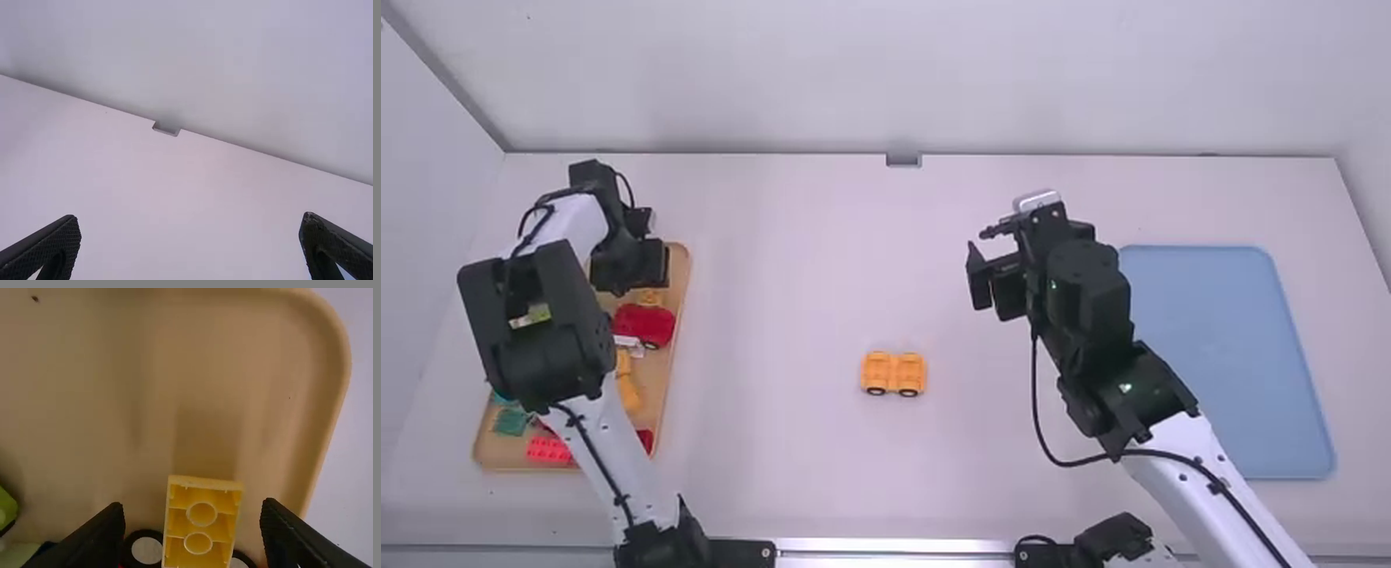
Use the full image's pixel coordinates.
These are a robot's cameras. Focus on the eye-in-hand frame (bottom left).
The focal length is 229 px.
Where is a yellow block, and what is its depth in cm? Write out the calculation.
Location: (199, 527)
Edges: (165, 521), (235, 526)
Size in the image = √((235 − 165)² + (526 − 521)²) = 70 px
Physical size ≈ 3.1 cm
Distance = focal length × physical size ÷ size in the image = 229 × 3.1 ÷ 70 = 10.1 cm
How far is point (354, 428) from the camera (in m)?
0.109
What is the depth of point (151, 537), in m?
0.121
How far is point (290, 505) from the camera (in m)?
0.121
